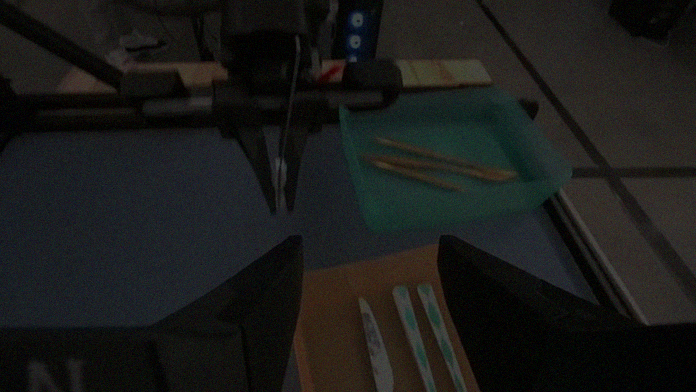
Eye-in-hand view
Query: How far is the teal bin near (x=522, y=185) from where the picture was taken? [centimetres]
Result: Around 40.5cm
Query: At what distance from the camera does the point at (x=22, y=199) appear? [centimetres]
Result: Around 44.2cm
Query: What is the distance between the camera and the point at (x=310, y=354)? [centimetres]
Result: Around 33.6cm
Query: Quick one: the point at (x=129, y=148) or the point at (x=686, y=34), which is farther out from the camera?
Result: The point at (x=686, y=34)
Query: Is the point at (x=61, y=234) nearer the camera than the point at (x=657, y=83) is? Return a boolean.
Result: True
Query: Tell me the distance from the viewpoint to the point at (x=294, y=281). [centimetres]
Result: Around 8.9cm
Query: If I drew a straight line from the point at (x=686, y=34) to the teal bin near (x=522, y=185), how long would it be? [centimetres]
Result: Around 333.7cm
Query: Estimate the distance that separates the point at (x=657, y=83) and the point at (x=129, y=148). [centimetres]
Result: Around 291.3cm
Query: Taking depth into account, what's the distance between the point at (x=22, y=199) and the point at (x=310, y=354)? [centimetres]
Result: Around 41.6cm
